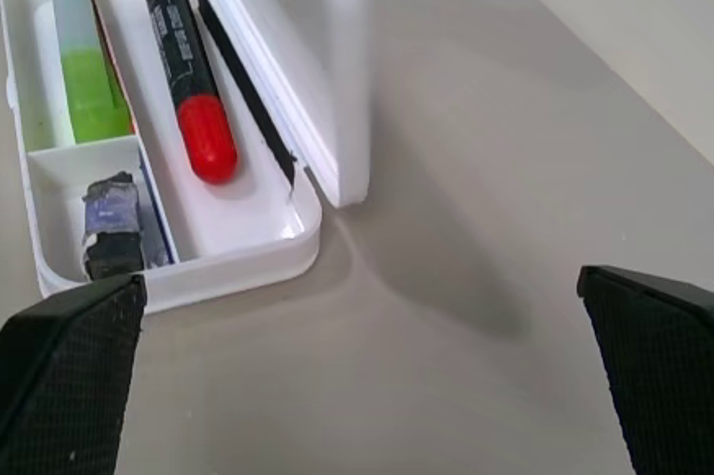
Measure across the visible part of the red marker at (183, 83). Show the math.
Actual size ≈ 1.7 cm
Endpoints: (168, 88), (211, 75)
Apparent size = √((211 − 168)² + (88 − 75)²) = 45 px
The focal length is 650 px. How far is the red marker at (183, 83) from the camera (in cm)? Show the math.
Depth = focal length × actual size ÷ apparent size = 650 × 1.7 ÷ 45 = 24.6 cm
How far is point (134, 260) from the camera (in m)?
0.190
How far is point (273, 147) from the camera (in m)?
0.235
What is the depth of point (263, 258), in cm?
19.4
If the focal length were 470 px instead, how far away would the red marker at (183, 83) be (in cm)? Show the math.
Depth = focal length × actual size ÷ apparent size = 470 × 1.7 ÷ 45 = 17.8 cm
